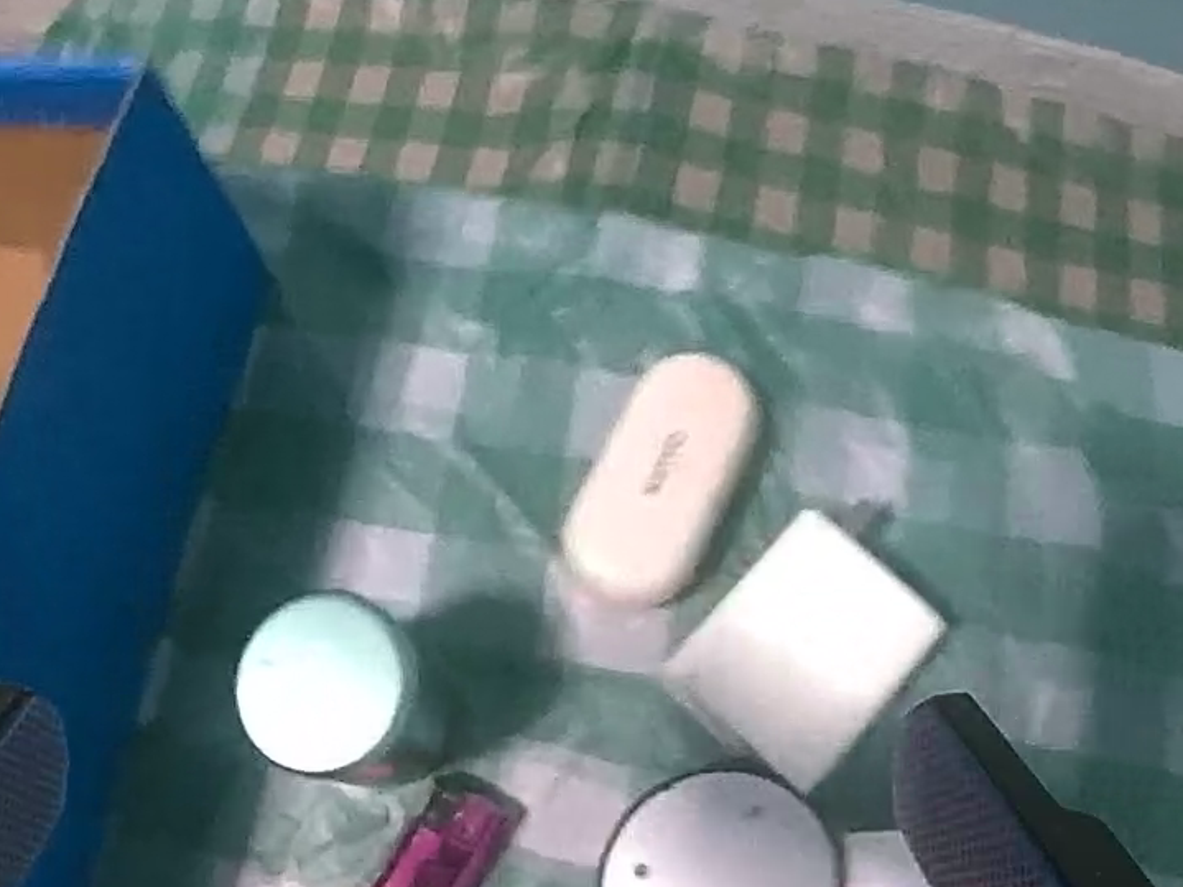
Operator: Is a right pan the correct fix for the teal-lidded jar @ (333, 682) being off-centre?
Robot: no
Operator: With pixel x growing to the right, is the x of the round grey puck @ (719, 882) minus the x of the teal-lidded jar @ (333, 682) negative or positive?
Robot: positive
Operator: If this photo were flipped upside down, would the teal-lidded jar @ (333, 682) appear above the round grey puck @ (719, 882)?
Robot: no
